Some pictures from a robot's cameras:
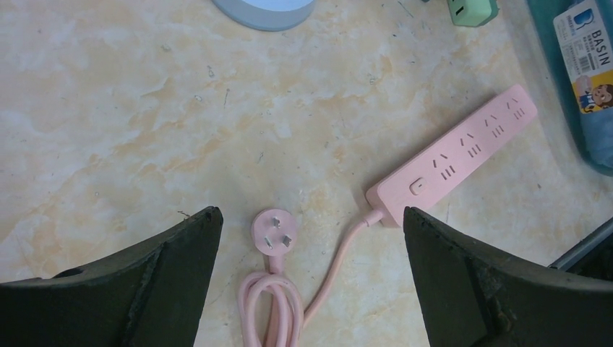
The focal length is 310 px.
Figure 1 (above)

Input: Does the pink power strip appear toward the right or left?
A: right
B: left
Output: A
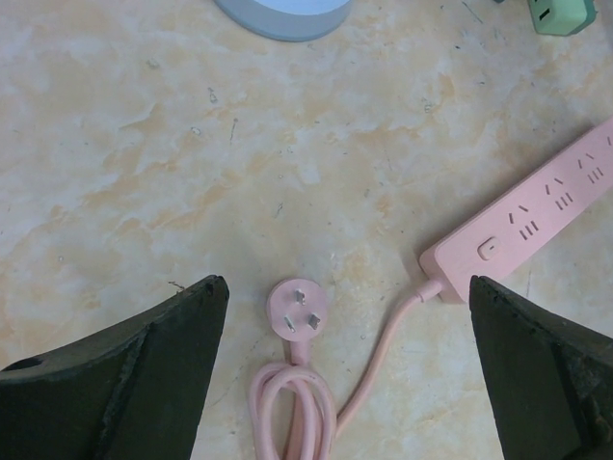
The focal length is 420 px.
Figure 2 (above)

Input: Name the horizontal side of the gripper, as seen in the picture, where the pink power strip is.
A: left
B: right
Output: B
